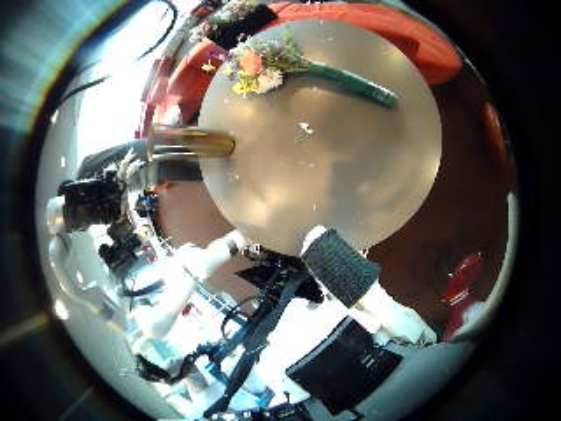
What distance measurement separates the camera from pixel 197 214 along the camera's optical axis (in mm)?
2150

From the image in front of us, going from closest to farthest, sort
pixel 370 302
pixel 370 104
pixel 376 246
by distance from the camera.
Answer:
1. pixel 370 302
2. pixel 370 104
3. pixel 376 246

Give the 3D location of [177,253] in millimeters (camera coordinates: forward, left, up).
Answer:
(417, 375, -174)

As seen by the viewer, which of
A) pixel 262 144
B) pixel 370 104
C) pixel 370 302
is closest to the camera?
pixel 370 302

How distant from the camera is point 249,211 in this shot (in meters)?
0.49

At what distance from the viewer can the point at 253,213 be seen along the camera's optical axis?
48.8 cm

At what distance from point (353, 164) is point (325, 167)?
7.2 centimetres

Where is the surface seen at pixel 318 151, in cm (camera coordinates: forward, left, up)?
(32.1, -10.9, 14.6)

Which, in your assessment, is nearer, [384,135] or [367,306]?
[367,306]

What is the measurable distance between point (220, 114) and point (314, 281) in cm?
78.7

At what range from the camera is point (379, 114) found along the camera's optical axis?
0.22m

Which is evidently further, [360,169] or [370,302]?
[360,169]

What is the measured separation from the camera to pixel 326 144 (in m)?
0.30

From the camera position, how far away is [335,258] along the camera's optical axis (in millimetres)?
176

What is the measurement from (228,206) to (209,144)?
10.37 inches

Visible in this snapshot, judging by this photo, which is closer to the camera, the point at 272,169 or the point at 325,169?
the point at 325,169

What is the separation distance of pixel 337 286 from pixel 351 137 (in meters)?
0.32

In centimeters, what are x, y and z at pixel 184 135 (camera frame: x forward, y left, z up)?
(28.8, 24.9, 19.6)

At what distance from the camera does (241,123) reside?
408mm

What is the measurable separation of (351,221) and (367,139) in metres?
0.21

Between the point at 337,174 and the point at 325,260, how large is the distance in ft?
0.74

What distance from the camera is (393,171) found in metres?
0.24

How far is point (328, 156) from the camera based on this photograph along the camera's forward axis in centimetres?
31.2
